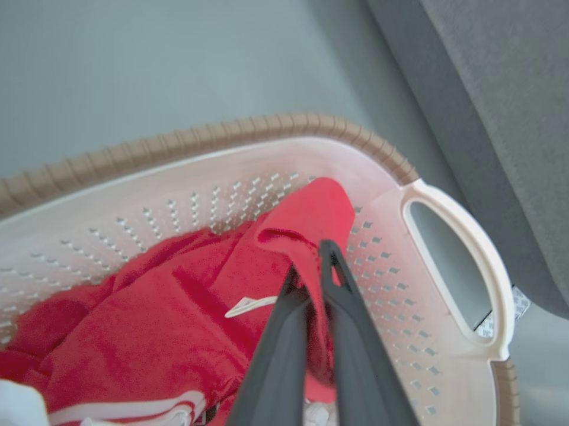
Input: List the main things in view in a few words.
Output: Gripper, red fabric, white basket, grey furniture, floor
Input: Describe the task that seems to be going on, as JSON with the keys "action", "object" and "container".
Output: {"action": "gripping and moving cloth", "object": "red fabric item", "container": "laundry basket"}
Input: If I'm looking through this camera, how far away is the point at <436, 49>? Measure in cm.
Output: About 26.8 centimetres.
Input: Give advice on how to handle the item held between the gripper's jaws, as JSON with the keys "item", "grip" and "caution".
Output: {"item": "red cloth", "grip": "pinch a fold firmly between the jaws", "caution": "lift slowly so it doesn't slip or snag on the basket"}
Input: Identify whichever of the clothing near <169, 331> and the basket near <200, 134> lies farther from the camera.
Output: The clothing.
